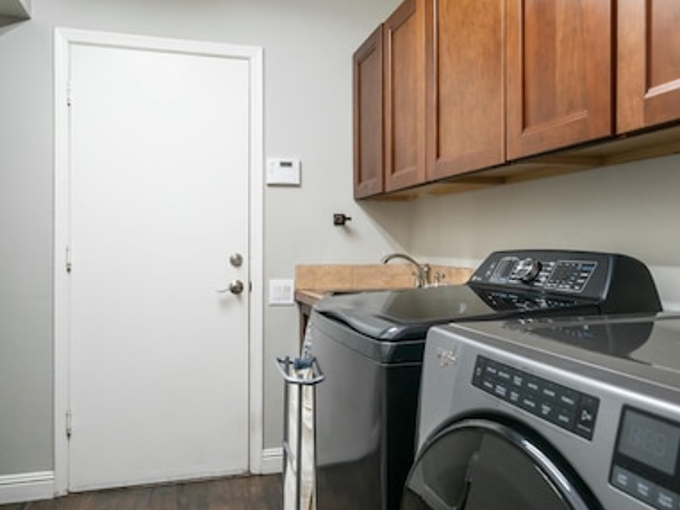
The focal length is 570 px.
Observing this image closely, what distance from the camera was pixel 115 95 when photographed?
2.72 metres

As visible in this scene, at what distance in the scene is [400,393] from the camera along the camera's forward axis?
1.06m

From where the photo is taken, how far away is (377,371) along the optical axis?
3.54 ft

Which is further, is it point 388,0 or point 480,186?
point 388,0

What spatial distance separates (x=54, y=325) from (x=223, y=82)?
54.4 inches

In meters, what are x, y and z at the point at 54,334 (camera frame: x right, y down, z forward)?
(-1.28, 0.36, 2.65)

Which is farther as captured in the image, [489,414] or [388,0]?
[388,0]

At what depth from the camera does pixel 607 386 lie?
0.54 meters

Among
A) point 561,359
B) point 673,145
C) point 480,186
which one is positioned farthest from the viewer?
point 480,186

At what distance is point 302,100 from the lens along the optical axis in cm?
292

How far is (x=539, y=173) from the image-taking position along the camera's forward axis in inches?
72.8

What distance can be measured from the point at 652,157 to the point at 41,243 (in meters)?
2.47

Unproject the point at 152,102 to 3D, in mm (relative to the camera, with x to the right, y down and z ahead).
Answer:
(-880, -722, 2759)

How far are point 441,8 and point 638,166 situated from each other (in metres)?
0.83

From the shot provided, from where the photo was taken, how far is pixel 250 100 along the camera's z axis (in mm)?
2863

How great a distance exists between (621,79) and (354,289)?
194 cm

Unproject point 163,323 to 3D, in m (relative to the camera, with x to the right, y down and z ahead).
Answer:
(-0.84, 0.33, 2.77)

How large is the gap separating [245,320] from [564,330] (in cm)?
215

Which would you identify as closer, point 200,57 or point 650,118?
point 650,118

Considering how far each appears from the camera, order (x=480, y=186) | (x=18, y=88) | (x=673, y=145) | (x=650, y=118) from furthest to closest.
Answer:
(x=18, y=88) → (x=480, y=186) → (x=673, y=145) → (x=650, y=118)

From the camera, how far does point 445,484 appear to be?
804 mm

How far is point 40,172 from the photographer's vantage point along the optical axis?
2630 mm

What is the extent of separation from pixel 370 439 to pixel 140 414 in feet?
6.43
